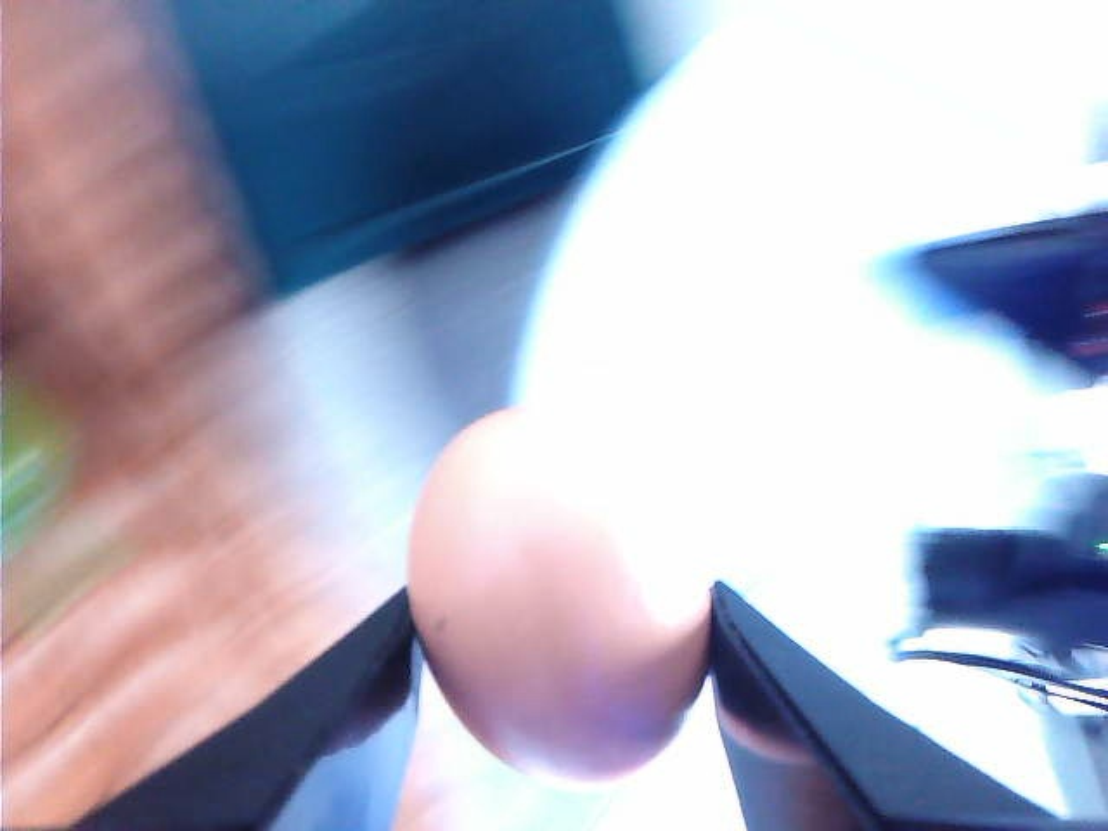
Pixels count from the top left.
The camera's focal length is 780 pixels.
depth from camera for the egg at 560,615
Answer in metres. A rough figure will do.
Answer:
0.11 metres
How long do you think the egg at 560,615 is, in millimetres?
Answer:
56 millimetres
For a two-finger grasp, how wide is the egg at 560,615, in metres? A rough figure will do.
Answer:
0.04 metres
